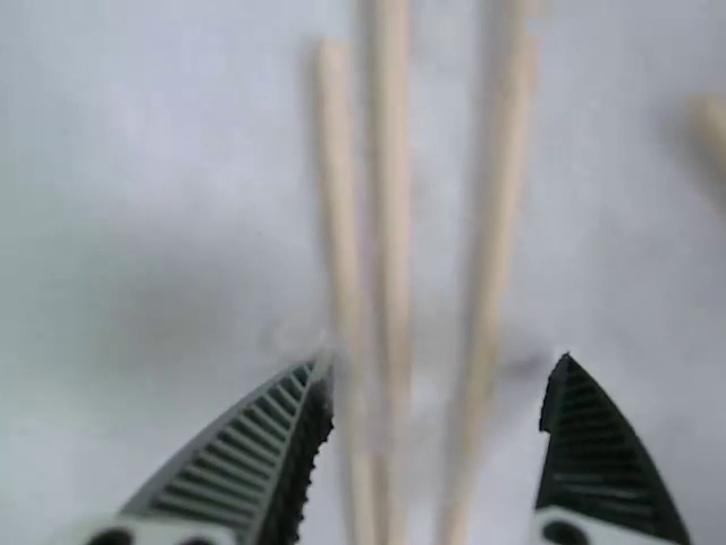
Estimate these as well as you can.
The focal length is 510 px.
closest to lens, the spot at <121, 147> or the spot at <81, 349> = The spot at <121, 147>
viewer distance to the spot at <405, 126> = 10.5 cm
estimated depth of the spot at <395, 98> = 10.2 cm
